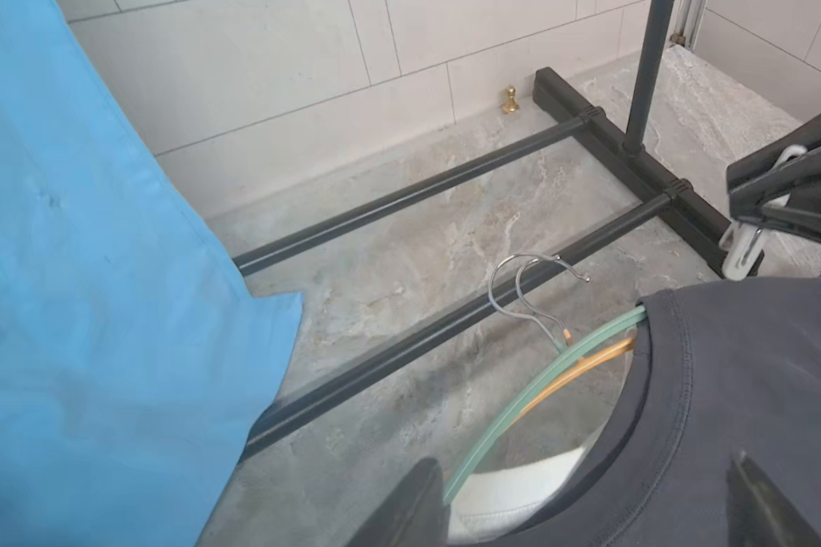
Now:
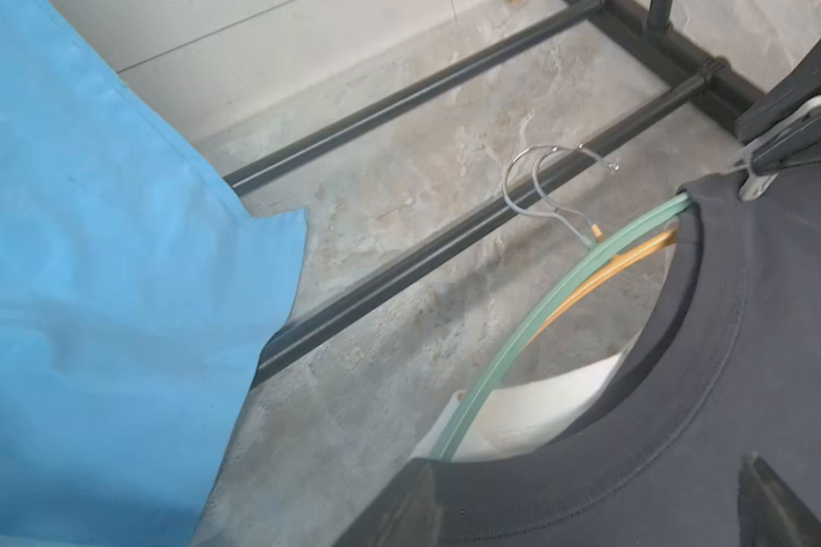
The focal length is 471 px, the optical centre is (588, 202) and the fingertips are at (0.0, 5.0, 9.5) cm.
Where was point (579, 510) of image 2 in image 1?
out of view
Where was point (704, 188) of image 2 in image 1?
[658, 304]
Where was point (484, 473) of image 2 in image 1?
out of view
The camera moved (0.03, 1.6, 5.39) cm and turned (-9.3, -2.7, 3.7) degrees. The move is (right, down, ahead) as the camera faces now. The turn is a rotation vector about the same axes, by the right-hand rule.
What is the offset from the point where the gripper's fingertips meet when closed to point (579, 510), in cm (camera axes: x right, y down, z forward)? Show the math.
In image 1: out of view, so can't triangulate
Estimated depth ~ 17.2 cm
Right of the camera ~ -0.3 cm
Down from the camera ~ 10.5 cm
Offset = (right, down, depth) - fingertips = (-0.3, 10.5, 17.2) - (0.0, 5.0, 9.5) = (-0.3, 5.5, 7.7) cm
If I closed now, would that point be between the fingertips? no
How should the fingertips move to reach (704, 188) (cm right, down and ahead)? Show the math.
In image 1: (658, 304)
Lens distortion: small, but non-square pixels can throw off triangulation
Estimated depth ~ 25.7 cm
Right of the camera = (x - centre x) * depth / focal length = (704 - 588) * 25.7 / 471 = 6.3 cm
Down from the camera = (y - centre y) * depth / focal length = (188 - 202) * 25.7 / 471 = -0.8 cm
Offset = (right, down, depth) - fingertips = (6.3, -0.8, 25.7) - (0.0, 5.0, 9.5) = (6.3, -5.8, 16.2) cm
If I closed now, would that point be between the fingertips? no
